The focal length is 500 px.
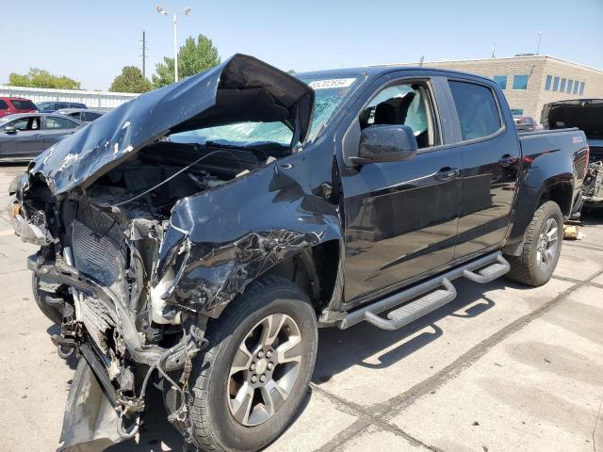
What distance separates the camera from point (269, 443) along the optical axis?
270 centimetres

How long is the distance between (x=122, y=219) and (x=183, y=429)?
3.42ft

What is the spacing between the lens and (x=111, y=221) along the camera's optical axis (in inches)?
106

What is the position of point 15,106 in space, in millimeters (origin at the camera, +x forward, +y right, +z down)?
(20359, -11687, -4871)

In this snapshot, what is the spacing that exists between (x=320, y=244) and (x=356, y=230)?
236 mm

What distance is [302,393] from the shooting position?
9.38 ft

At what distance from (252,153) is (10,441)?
2.09 meters

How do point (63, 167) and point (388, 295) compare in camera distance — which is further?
point (388, 295)

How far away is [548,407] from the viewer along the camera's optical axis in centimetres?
318

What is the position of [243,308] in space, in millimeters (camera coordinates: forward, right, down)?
(2365, -275, 391)

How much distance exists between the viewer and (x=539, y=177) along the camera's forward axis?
4746mm

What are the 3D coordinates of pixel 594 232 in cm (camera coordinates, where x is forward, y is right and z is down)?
(840, 495, 10)

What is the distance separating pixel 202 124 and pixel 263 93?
29.6 inches

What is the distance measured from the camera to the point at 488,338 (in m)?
4.13

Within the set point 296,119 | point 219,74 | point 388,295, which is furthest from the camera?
point 388,295

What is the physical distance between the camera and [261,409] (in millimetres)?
2674

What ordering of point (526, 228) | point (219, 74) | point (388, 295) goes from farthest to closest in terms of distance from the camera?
1. point (526, 228)
2. point (388, 295)
3. point (219, 74)

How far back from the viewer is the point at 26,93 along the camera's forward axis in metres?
35.6

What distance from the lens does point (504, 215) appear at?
4.47 m

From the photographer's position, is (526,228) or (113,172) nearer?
(113,172)

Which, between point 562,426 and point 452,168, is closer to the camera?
point 562,426

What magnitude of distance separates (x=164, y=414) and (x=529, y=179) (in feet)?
12.3

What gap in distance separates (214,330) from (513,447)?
5.94ft
